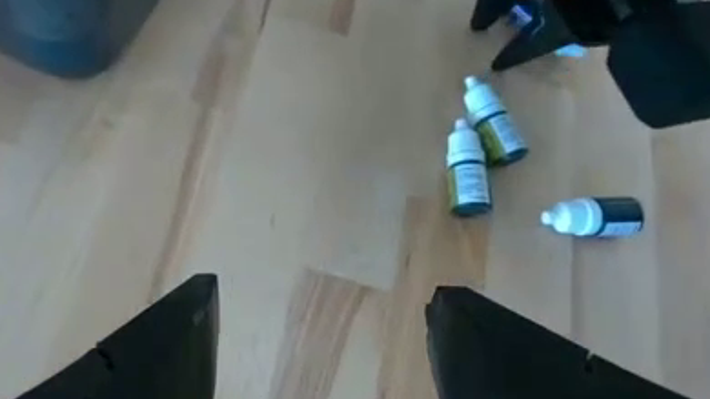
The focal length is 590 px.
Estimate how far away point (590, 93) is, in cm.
33.8
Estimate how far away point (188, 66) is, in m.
0.298
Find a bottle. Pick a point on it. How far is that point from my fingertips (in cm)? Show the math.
Where the fingertips would meet: pixel (329, 303), depth ≈ 11.0 cm
Bottle: pixel (590, 215), depth ≈ 28.0 cm
Forward = object depth − fingertip depth = 28.0 − 11.0 = 17.0 cm
Right of the fingertips ≈ 14.1 cm
Down from the fingertips ≈ -1.2 cm
Straight-line distance = √(forward² + right² + down²) = √(17.0² + 14.1² + (-1.2)²) = 22.1 cm
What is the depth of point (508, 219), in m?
0.300
